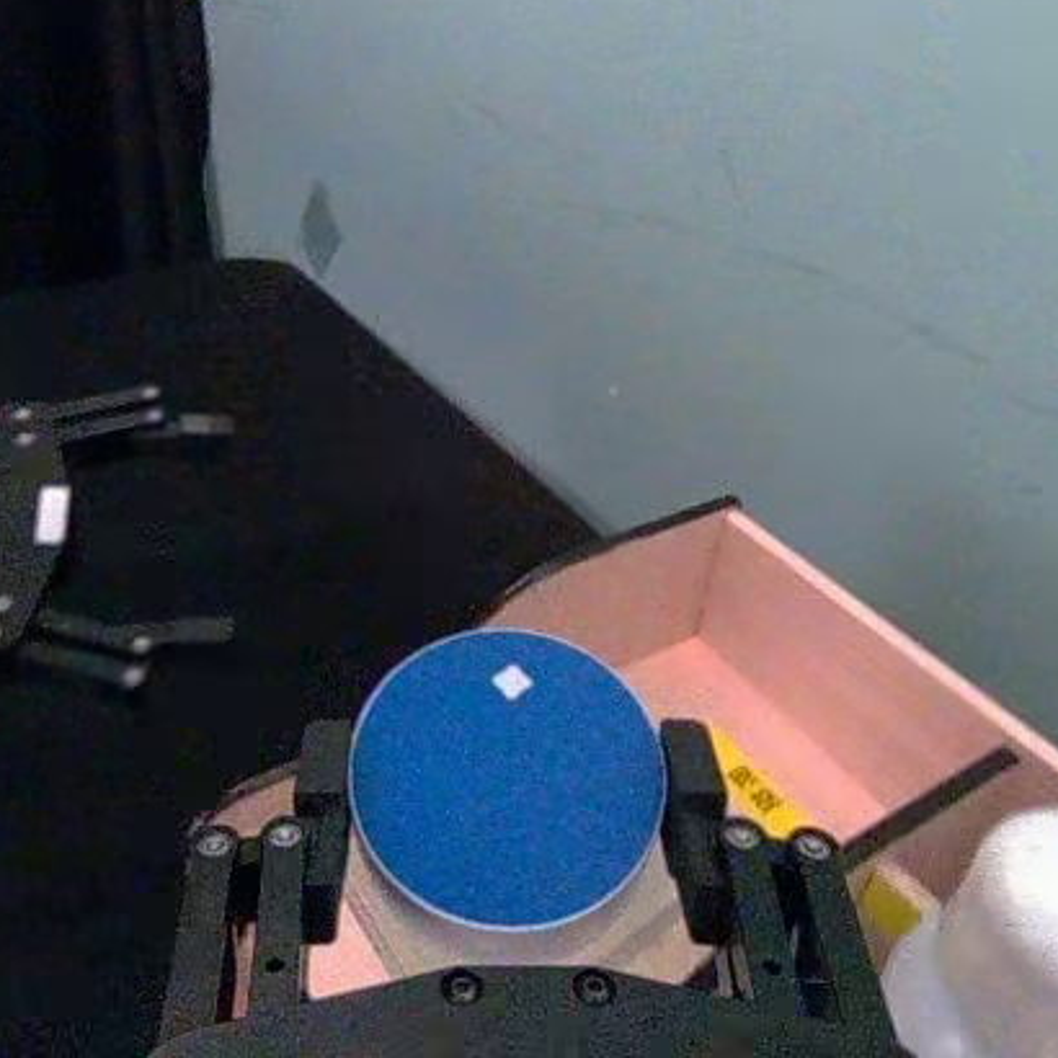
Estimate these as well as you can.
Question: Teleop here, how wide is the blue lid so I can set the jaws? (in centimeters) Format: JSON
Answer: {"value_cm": 4.7}

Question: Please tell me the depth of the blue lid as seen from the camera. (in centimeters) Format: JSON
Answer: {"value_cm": 15.1}

